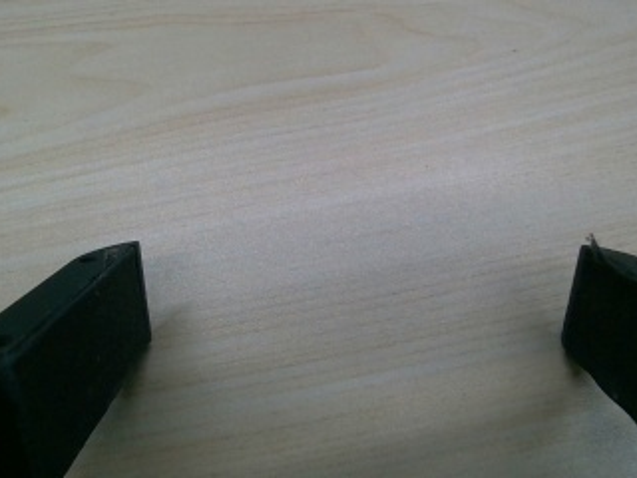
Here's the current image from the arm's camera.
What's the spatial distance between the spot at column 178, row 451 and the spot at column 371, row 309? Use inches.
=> about 2.2 inches
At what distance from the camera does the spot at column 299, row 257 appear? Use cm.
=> about 11.3 centimeters
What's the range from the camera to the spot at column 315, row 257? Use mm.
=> about 113 millimeters
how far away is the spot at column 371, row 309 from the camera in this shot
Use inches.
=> about 4.2 inches
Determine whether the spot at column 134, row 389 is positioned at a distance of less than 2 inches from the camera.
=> no
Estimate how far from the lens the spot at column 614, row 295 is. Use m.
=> about 0.076 meters
